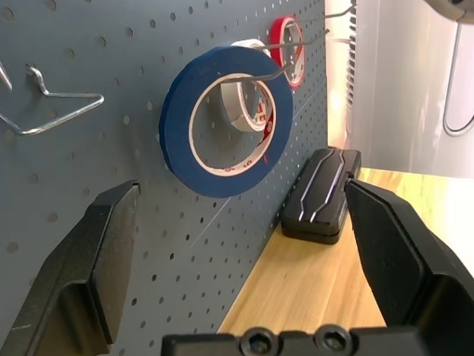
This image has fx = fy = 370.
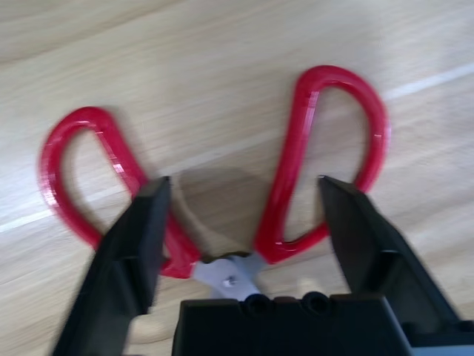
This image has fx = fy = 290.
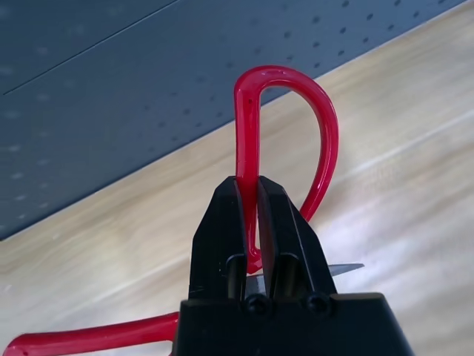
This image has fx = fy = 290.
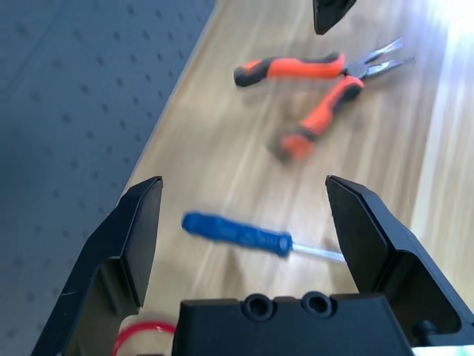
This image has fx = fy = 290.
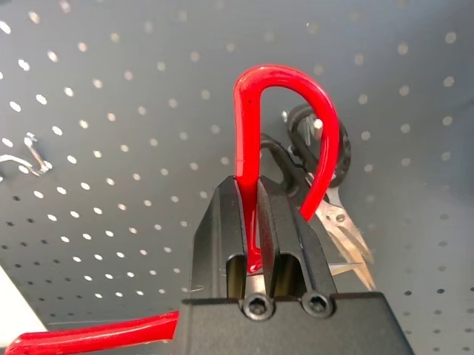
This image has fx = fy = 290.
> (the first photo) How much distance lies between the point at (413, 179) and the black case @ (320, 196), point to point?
~17.6 cm.
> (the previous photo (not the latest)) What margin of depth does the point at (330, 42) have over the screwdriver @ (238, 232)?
~4.9 cm.
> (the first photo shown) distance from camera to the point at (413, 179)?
~55.8 cm.
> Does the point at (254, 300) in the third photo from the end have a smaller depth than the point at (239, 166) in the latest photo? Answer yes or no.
Yes.
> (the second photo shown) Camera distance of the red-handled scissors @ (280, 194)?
~12.3 cm.
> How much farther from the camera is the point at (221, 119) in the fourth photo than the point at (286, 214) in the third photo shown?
16.9 cm.
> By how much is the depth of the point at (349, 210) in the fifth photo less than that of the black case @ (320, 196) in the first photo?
26.2 cm.
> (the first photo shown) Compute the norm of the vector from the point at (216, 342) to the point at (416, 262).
~5.3 cm.
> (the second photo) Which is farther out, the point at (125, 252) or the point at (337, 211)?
The point at (337, 211).
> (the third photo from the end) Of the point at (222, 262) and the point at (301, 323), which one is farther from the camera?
The point at (222, 262).
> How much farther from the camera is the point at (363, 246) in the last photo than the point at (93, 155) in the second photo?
10.2 cm.
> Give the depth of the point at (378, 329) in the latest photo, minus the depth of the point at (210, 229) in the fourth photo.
-16.6 cm.
